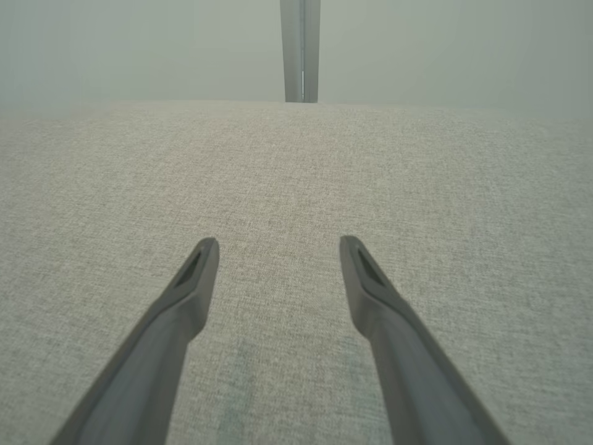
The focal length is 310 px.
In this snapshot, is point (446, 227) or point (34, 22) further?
point (34, 22)

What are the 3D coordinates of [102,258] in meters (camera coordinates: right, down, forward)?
(-0.114, 0.021, 0.167)

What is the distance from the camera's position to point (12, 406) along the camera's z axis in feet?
0.377

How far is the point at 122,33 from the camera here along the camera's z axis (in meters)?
0.553

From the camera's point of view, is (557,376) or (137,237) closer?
(557,376)

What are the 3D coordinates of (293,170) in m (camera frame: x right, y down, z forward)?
(-0.003, -0.039, 0.228)

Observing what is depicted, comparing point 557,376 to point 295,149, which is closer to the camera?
point 557,376

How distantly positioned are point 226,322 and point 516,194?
199 mm

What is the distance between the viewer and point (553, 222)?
190 millimetres

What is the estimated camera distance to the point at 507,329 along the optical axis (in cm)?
14.2

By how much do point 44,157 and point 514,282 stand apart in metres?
0.363

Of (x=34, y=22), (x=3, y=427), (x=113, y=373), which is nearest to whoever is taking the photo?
(x=113, y=373)

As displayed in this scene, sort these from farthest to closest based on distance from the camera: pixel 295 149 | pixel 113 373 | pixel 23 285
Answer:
pixel 295 149 → pixel 23 285 → pixel 113 373

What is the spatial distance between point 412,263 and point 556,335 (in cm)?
6.6

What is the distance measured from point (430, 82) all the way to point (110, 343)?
606 mm

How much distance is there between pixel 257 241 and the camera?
0.578 feet

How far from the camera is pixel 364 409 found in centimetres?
11.9

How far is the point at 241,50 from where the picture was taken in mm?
554

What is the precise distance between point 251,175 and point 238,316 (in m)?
0.112

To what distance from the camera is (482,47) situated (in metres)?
0.501

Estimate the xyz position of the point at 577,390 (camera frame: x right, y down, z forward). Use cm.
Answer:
(11.1, 6.6, 12.4)

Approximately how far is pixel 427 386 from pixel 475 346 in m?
0.091

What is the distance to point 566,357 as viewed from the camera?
13.3cm
